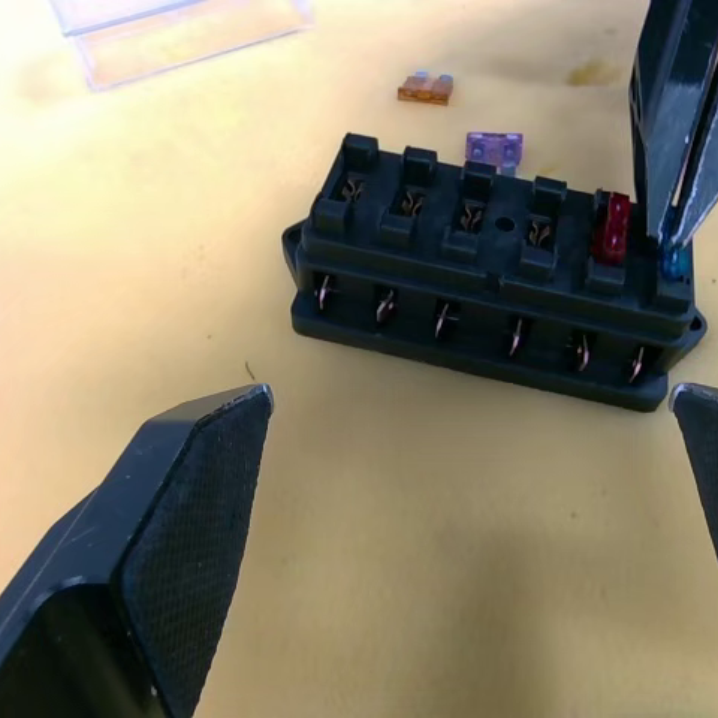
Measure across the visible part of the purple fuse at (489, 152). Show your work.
Real span: about 1.7 cm
Edge pixels: (465, 151), (520, 155)
Apparent span = sqrt((520 - 465)^2 + (155 - 151)^2) = 55 px
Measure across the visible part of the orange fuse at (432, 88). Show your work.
Real span: about 1.8 cm
Edge pixels: (400, 86), (452, 90)
Apparent span = sqrt((452 - 400)^2 + (90 - 86)^2) = 52 px
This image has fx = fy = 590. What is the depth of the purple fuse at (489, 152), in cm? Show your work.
Distance from the camera = focal length * real span / apparent span = 590 * 1.7 / 55 = 18.2 cm
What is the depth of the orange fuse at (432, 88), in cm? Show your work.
Distance from the camera = focal length * real span / apparent span = 590 * 1.8 / 52 = 20.4 cm
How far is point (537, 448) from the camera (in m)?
0.135
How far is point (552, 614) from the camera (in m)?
0.113
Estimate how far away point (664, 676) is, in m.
0.105
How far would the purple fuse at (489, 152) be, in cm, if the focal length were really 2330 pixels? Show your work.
Distance from the camera = focal length * real span / apparent span = 2330 * 1.7 / 55 = 72.0 cm
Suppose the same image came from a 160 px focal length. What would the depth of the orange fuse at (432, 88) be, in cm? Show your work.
Distance from the camera = focal length * real span / apparent span = 160 * 1.8 / 52 = 5.5 cm
